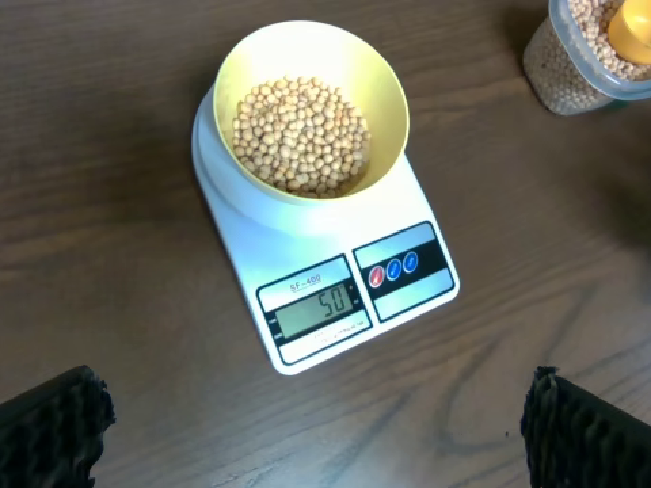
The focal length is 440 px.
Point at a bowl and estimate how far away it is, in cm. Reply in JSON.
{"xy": [388, 100], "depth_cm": 28.8}
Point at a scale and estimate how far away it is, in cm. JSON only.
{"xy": [350, 293], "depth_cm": 30.6}
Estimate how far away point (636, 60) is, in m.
0.385
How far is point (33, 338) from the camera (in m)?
0.273
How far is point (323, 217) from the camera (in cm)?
28.9
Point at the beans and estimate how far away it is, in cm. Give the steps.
Position in the image: (300, 133)
Edge pixels: (237, 103), (366, 167)
Span in the image = √((366 − 237)² + (167 − 103)²) = 144 px
Actual span ≈ 9.5 cm
Depth = focal length × actual span / span in the image = 440 × 9.5 / 144 = 29.0 cm
